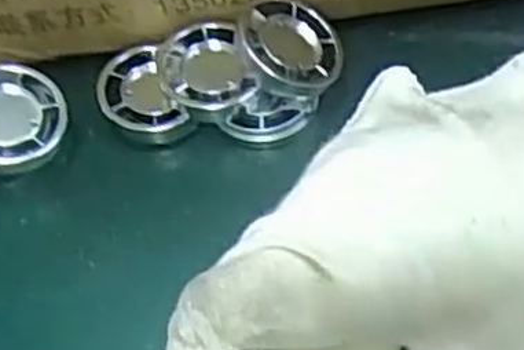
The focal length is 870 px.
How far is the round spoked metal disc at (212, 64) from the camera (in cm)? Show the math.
Opposite edges: (188, 26), (220, 112)
Physical span ≈ 3.3 cm
Span in the image = √((220 − 188)² + (112 − 26)²) = 92 px
Depth = focal length × physical span / span in the image = 870 × 3.3 / 92 = 31.2 cm
